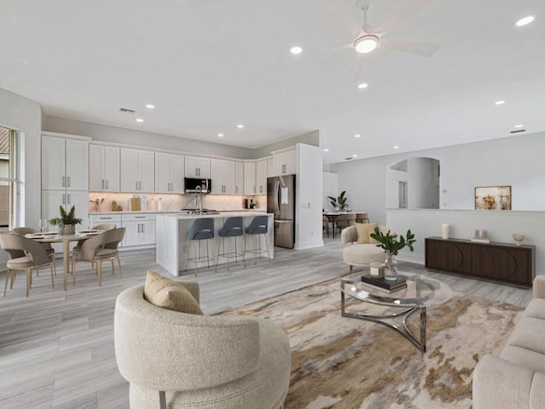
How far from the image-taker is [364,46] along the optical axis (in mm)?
2541

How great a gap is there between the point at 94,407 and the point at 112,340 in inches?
35.4

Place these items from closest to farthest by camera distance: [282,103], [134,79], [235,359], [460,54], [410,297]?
[235,359] < [410,297] < [460,54] < [134,79] < [282,103]

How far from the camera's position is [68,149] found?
6.03m

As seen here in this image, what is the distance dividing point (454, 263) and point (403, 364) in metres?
3.24

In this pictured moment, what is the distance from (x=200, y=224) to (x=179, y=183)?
146 inches

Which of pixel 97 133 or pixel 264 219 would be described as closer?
pixel 264 219

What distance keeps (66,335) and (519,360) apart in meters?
3.51

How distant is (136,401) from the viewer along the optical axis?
4.05ft

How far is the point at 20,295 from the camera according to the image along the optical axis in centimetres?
363

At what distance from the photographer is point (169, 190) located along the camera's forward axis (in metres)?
7.68

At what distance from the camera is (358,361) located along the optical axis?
6.67 ft

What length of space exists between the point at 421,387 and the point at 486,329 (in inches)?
51.9

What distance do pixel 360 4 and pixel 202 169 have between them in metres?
6.53

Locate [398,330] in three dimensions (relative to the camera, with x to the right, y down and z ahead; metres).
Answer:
(1.20, 1.19, 2.45)

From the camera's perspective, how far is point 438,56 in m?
3.43

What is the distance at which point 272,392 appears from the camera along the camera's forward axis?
124 cm

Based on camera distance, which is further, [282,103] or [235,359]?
[282,103]

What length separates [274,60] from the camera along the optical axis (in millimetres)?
3592

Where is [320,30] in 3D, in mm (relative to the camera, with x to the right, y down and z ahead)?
(542, -1952, 2939)

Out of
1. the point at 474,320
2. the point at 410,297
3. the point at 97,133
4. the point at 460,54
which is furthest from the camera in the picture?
the point at 97,133

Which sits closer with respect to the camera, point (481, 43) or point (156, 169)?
point (481, 43)

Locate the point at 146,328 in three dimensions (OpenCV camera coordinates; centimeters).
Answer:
(-51, 51, 110)
